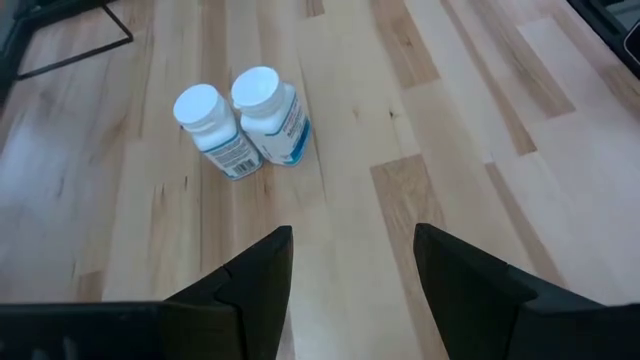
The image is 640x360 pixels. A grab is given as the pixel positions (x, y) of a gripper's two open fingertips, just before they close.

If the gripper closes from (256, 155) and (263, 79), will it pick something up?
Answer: Yes

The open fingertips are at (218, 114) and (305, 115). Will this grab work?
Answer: No

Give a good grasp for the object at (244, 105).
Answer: [[252, 149], [289, 77]]

